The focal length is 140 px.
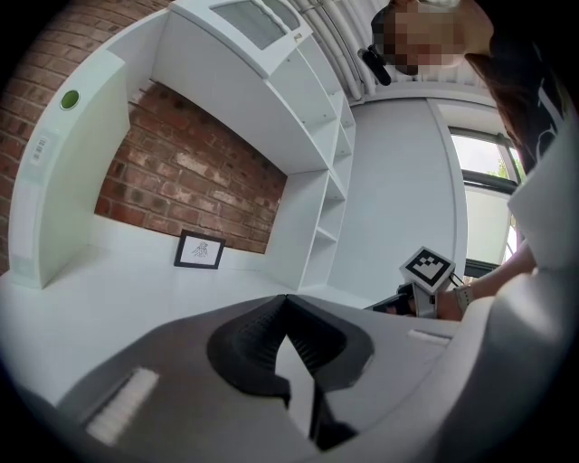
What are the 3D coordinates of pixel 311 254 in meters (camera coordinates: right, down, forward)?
(0.144, 0.150, 0.792)

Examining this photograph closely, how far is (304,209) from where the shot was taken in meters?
0.570

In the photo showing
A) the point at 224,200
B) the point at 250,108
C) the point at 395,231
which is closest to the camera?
the point at 250,108

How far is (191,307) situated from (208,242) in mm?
253

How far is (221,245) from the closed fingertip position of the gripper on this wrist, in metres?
0.421

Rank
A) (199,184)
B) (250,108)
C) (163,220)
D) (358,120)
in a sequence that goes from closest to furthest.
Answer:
(250,108) < (163,220) < (199,184) < (358,120)

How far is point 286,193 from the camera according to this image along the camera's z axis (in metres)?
0.664

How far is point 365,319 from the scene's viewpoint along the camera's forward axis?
0.061 metres

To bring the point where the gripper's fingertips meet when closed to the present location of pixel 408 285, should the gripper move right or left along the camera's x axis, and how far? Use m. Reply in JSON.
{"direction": "right", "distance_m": 0.162}

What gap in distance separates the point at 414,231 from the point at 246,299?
108.2cm

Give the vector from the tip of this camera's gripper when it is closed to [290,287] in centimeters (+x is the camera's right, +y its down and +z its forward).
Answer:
(0.5, 17.3, 39.9)

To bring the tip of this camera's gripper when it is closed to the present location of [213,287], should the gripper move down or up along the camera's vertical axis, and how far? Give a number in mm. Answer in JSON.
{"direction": "down", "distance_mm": 95}

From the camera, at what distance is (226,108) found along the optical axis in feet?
1.071

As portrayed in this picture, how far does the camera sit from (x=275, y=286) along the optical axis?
479 mm

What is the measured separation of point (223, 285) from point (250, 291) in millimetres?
76

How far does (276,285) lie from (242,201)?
1.297 ft

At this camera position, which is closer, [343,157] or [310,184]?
[310,184]

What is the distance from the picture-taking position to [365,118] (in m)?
1.173

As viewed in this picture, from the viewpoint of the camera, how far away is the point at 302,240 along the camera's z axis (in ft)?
1.752

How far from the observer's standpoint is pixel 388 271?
0.788m

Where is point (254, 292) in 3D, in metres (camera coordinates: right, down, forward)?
(-0.095, 0.183, 0.368)

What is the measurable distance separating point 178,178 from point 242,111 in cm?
30.7

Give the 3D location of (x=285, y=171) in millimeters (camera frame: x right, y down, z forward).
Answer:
(-10, -299, 668)

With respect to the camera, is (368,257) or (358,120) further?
(358,120)

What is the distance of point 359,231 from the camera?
0.982 metres

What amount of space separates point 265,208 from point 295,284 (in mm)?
417

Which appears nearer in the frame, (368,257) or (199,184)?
(199,184)
